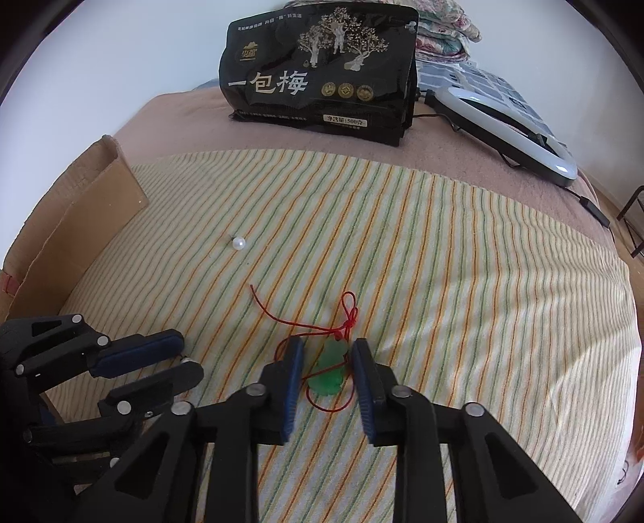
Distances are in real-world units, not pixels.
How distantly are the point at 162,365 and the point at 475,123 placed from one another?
36.5 centimetres

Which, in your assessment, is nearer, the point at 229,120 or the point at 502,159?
the point at 502,159

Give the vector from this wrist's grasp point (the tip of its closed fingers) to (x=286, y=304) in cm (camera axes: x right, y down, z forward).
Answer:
(-2.2, -2.3, 0.5)

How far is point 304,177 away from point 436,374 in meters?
0.167

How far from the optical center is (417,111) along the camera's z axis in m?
0.264

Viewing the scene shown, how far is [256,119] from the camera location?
0.838 ft

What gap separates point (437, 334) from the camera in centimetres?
12.1

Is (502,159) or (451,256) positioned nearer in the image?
(451,256)

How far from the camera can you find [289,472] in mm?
92

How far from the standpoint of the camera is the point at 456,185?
177 mm

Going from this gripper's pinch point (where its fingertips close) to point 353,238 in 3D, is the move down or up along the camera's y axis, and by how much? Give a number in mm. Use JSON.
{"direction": "up", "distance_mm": 62}

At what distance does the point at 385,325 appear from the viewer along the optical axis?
126mm

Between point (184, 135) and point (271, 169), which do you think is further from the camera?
point (184, 135)

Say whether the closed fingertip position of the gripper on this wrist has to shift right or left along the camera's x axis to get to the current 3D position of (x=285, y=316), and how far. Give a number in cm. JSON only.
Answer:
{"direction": "left", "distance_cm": 2.2}

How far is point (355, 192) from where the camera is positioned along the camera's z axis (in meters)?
0.174

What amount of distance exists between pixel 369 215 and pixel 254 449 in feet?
0.491

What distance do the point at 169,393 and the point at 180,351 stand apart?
0.113 ft

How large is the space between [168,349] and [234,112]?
0.311 meters

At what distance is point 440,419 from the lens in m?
0.065

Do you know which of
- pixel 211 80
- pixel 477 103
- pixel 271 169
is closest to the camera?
pixel 271 169

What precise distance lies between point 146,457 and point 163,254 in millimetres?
152

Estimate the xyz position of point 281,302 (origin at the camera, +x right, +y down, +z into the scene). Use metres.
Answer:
(-0.024, 0.013, 0.135)

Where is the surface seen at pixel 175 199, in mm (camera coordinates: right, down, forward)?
(-135, -73, 188)

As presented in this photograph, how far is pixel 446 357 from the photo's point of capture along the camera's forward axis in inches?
4.50

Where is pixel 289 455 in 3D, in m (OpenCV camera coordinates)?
(-0.016, 0.084, 0.096)

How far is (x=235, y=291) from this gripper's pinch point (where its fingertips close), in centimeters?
6.2

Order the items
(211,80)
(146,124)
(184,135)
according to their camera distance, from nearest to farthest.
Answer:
(184,135)
(146,124)
(211,80)
